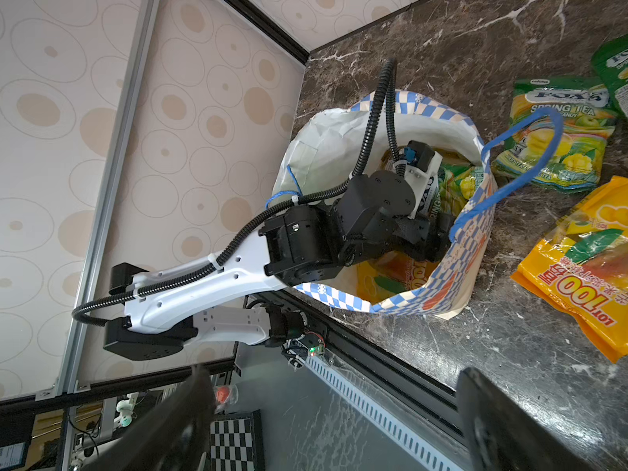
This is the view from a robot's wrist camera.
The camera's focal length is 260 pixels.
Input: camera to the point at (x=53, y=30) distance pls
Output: Close to 57.6 centimeters.
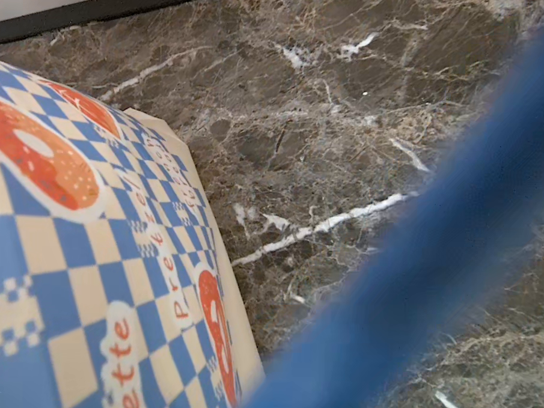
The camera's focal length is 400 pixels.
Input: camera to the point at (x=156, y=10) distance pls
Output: Close to 33.3 centimeters.
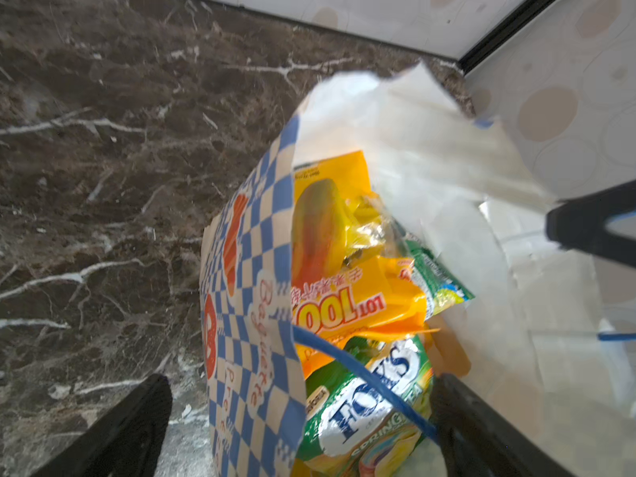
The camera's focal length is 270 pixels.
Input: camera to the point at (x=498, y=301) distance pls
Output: Close to 25.4 centimeters.
